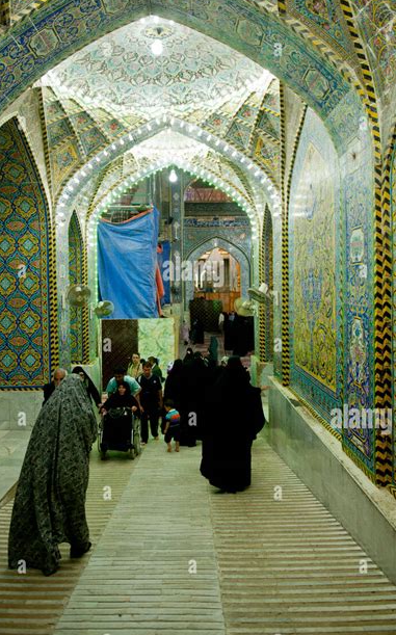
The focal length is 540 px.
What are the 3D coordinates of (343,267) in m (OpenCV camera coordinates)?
(1.19, -0.41, 4.42)

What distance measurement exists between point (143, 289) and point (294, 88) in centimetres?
564

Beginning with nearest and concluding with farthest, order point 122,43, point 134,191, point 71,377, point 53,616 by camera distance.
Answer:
point 53,616, point 71,377, point 122,43, point 134,191

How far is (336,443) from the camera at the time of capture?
4.74 meters

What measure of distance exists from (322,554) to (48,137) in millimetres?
6216

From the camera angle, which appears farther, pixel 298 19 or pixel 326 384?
pixel 326 384

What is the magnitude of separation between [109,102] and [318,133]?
12.1 feet

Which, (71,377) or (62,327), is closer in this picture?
(71,377)

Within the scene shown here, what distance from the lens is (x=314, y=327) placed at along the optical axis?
5839 millimetres

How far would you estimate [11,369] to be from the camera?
7923mm

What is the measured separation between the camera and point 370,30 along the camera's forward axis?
3.47 meters

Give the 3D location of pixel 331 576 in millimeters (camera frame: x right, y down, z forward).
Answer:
(794, 1544, 3297)

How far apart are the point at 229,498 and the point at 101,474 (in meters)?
1.71

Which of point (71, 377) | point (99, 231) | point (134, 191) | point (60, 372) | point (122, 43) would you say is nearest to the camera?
point (71, 377)

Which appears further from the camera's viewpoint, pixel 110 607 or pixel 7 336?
pixel 7 336

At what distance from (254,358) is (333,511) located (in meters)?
6.75

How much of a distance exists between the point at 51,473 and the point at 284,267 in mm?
4836

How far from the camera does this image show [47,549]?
3.39 meters

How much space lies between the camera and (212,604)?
2914 mm

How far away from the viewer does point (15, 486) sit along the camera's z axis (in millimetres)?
5632

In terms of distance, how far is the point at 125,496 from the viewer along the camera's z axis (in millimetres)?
5132

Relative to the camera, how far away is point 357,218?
4072mm

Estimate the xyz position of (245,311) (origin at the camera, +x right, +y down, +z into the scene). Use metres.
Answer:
(0.88, -0.12, 9.92)
